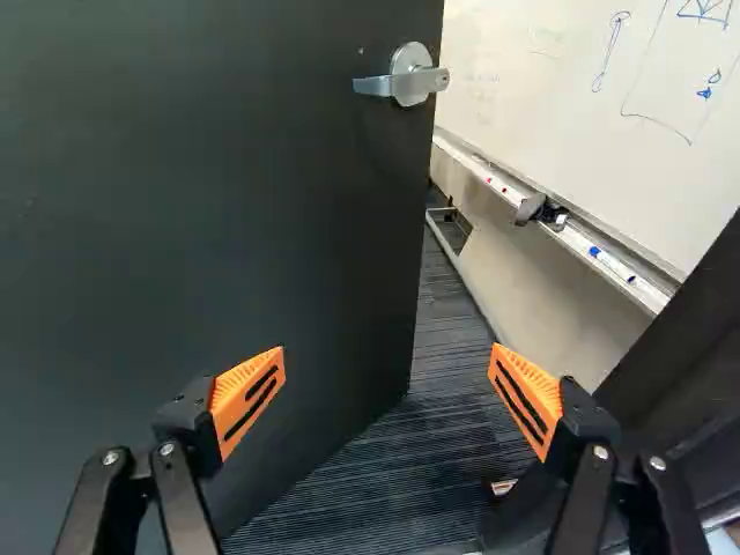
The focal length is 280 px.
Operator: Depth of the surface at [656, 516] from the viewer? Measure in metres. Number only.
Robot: 0.084
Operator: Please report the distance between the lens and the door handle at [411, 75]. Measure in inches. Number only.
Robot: 15.0
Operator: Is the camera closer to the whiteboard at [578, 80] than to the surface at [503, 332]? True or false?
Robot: true
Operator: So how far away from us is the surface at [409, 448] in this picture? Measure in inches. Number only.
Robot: 37.0
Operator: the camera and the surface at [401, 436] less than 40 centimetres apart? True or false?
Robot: false
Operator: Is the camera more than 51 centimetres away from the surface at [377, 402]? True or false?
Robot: true
